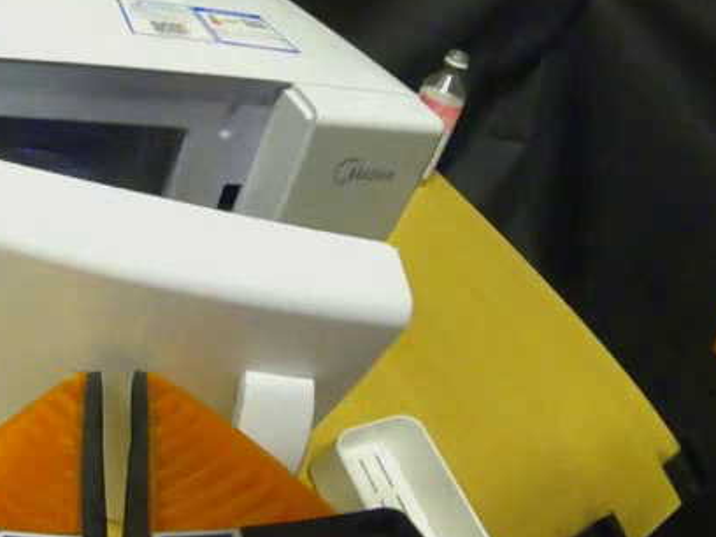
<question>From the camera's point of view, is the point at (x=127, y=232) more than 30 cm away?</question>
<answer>No</answer>
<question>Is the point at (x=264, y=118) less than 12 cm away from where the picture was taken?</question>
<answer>No</answer>
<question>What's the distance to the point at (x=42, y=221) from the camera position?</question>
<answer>About 11.0 cm</answer>
